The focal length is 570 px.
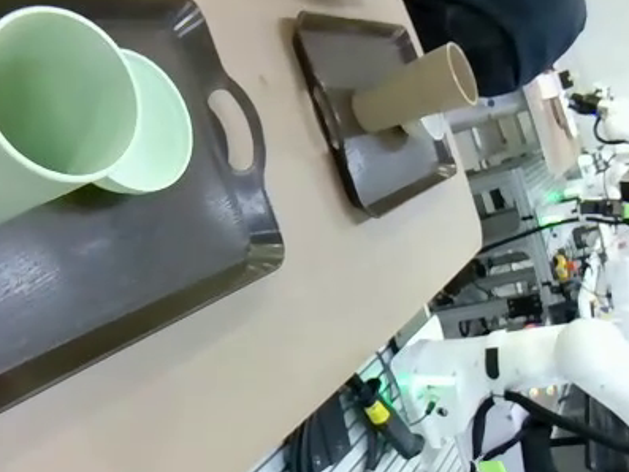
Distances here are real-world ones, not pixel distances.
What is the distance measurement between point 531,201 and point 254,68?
1.90m

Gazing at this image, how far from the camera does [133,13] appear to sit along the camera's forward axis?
49.0cm

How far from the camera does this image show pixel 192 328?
481 mm

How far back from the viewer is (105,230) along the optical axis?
1.393ft

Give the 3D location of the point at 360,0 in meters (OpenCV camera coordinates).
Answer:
(0.082, -0.403, 0.932)

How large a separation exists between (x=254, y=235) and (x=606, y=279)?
8.339 ft

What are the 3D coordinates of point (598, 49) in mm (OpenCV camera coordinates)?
(2079, -1387, 3733)

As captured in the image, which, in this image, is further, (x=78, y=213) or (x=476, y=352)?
(x=476, y=352)

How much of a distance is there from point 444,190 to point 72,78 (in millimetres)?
826

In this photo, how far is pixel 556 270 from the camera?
7.710ft

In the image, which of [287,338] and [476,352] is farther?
[476,352]

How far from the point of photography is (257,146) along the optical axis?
1.828 feet

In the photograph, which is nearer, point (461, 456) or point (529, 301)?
point (461, 456)

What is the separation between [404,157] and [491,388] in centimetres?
45.3

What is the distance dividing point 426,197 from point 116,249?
62.3 centimetres

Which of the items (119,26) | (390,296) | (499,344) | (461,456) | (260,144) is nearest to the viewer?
(119,26)

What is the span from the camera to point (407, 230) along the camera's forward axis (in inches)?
33.93

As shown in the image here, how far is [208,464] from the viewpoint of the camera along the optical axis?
45.6cm

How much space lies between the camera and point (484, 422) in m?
1.32

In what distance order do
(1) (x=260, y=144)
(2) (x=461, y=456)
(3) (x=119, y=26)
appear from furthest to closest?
(2) (x=461, y=456) → (1) (x=260, y=144) → (3) (x=119, y=26)

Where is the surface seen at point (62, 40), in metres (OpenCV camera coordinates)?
(-0.123, -0.099, 0.256)

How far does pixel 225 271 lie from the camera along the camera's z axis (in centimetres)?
52.0

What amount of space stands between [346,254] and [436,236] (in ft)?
0.95
